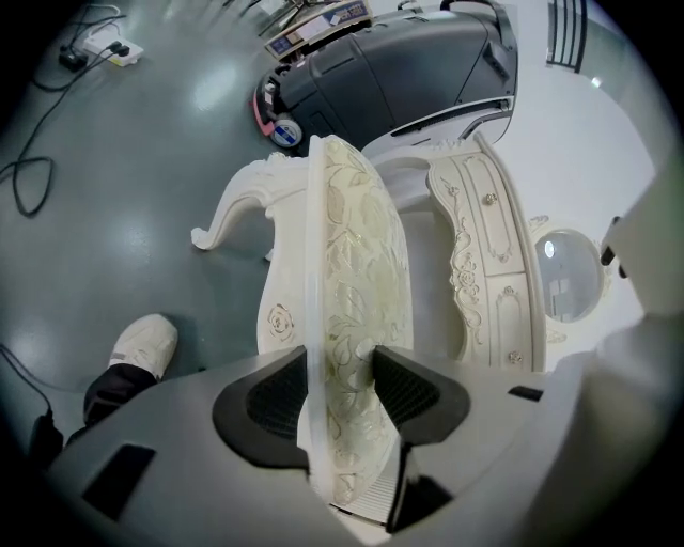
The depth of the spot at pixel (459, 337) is 0.409 m.
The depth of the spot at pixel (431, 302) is 0.680 m.
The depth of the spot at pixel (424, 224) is 0.770 m.
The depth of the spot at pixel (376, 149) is 0.588 m.
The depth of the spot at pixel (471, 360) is 0.301 m.
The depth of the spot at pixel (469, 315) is 0.333 m.
